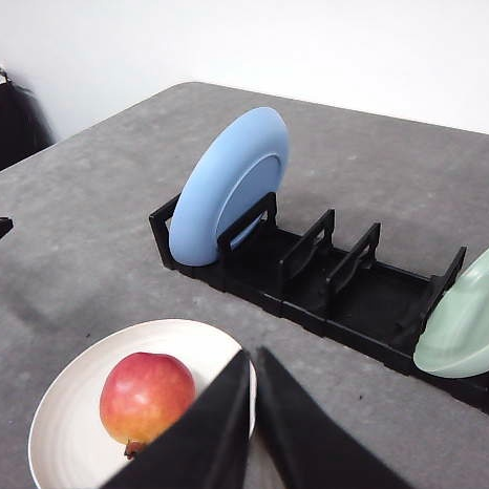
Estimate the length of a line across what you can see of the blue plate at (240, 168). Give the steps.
Physical size ≈ 18.2 cm
Edge pixels: (171, 250), (282, 122)
Size in the image = √((282 − 171)² + (250 − 122)²) = 169 px
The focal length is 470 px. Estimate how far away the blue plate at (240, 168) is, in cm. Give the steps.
Depth = focal length × physical size ÷ size in the image = 470 × 18.2 ÷ 169 = 50.6 cm
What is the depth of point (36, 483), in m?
0.376
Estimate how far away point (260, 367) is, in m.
0.118
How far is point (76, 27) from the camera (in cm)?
130.5
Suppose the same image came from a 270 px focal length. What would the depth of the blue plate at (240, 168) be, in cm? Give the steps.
Depth = focal length × physical size ÷ size in the image = 270 × 18.2 ÷ 169 = 29.1 cm
